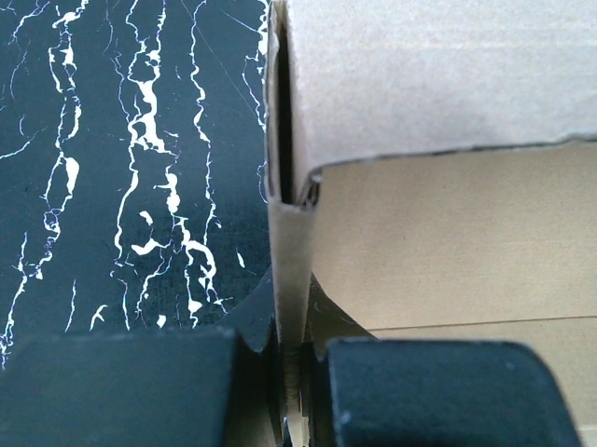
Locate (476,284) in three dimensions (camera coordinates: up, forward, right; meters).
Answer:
(-0.031, 0.192, 0.094)

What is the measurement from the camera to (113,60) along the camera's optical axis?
275mm

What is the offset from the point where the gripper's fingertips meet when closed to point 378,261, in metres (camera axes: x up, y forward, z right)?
(0.003, 0.029, 0.040)

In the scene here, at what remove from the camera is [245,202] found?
24.1cm

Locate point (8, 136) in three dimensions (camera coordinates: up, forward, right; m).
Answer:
(0.064, 0.254, -0.205)

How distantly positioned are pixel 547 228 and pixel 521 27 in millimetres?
138

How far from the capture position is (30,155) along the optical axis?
9.83 inches

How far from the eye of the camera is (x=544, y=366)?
0.110ft

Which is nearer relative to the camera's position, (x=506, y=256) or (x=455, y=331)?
(x=506, y=256)

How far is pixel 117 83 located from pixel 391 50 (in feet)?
0.885

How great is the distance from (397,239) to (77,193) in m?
0.209

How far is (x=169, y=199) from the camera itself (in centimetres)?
24.1

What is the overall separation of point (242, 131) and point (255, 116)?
15 mm

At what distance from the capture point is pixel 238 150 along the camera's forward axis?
253 mm

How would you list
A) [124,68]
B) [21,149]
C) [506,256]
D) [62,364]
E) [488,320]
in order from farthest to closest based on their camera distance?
1. [124,68]
2. [21,149]
3. [488,320]
4. [506,256]
5. [62,364]

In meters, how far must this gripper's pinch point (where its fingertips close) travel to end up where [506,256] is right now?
0.109

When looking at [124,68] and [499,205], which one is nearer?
[499,205]

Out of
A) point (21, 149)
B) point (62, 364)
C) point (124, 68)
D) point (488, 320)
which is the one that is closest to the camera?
point (62, 364)

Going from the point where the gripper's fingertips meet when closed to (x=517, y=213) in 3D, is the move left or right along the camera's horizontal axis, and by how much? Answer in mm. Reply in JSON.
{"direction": "right", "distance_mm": 100}

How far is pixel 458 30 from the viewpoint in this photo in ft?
0.204

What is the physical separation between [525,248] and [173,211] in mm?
205

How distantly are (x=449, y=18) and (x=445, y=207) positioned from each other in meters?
0.107

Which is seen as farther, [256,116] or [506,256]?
[256,116]

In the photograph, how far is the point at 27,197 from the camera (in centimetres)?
24.0

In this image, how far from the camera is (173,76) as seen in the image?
0.890 feet

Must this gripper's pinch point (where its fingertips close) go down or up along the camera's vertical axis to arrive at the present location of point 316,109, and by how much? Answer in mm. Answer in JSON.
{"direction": "up", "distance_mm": 36}

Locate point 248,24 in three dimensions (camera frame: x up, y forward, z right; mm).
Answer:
(162, 288, -41)
